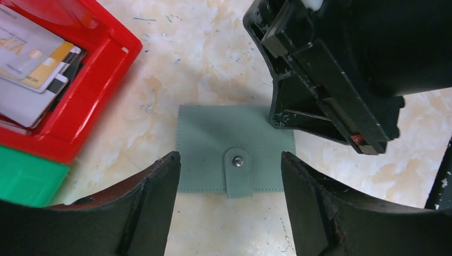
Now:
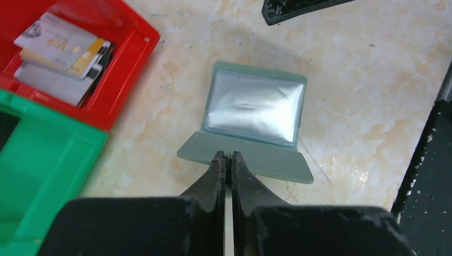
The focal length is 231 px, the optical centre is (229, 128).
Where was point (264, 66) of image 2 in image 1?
[263, 88]
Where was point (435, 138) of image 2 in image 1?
[450, 183]
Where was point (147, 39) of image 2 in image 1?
[125, 50]
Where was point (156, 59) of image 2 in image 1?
[136, 72]
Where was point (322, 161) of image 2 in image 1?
hidden
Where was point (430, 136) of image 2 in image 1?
[445, 180]
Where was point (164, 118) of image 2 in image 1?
[142, 146]
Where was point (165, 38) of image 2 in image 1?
[149, 48]
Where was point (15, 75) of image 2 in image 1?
out of view
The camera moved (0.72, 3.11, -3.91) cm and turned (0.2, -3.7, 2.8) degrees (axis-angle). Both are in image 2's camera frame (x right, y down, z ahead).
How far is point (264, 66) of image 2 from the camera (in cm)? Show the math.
Match in image 1: (263, 88)
Lens distortion: small
Corrected for the turn = (263, 88) rotated by (-0.2, 3.7, -2.8) degrees = (276, 86)
Disparity in y = 86 - 66 = 20 px
Pixels from centre = 86 - 128 = -42 px
Depth = (focal length * move down - pixels from centre * move ahead) / disparity = (231 * 3.11 - (-42) * (-3.91)) / 20 = (718.41 - 164.22) / 20 = 554.19 / 20 = 27.7 cm
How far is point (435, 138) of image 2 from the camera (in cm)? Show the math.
Match in image 1: (450, 183)
Lens distortion: small
Corrected for the turn = (450, 183) rotated by (-0.2, 3.7, -2.8) degrees = (483, 176)
Disparity in x = 483 - 435 = 48 px
Pixels from centre = 483 - 229 = 254 px
Depth = (focal length * move right - pixels from centre * move ahead) / disparity = (231 * 0.72 - 254 * (-3.91)) / 48 = (166.32 - (-993.14)) / 48 = 1159.46 / 48 = 24.2 cm
